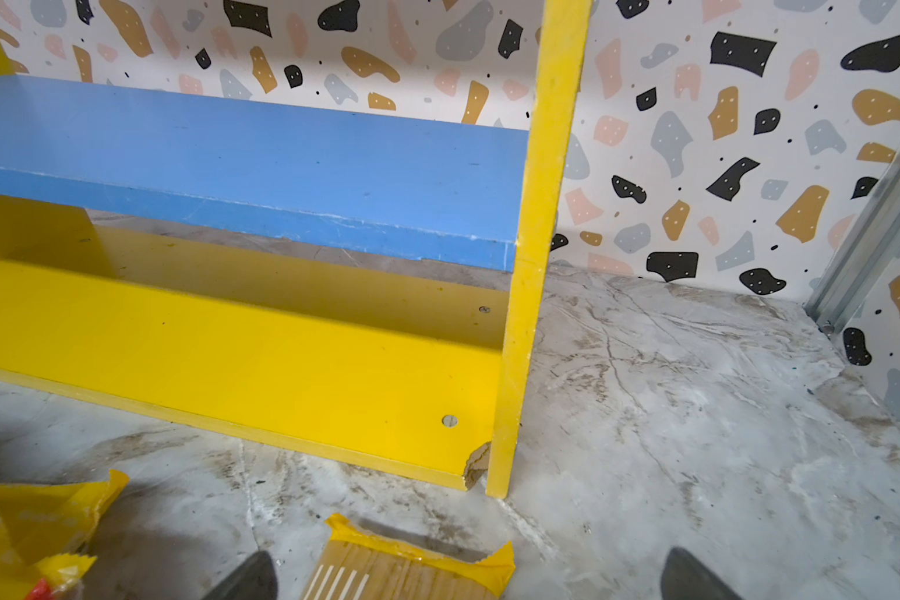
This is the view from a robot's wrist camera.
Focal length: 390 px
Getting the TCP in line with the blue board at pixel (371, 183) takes 4 centimetres left and 7 centimetres up.
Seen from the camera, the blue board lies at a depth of 18 centimetres.
